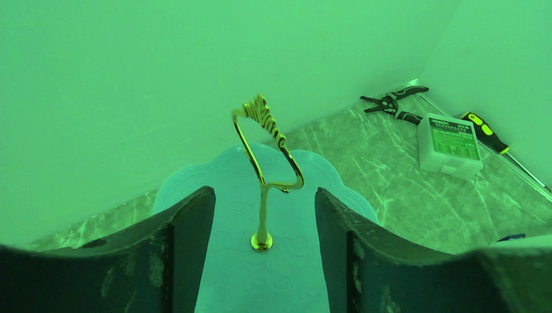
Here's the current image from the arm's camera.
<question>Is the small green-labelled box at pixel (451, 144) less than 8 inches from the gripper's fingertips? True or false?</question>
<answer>false</answer>
